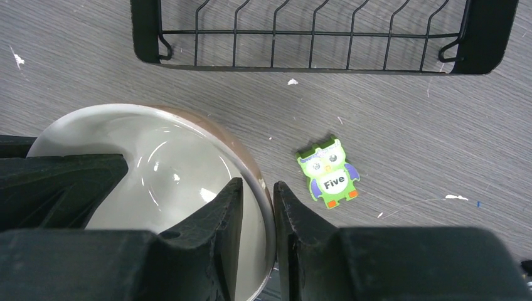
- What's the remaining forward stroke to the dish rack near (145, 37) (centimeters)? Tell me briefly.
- The dish rack near (145, 37): 12.7 cm.
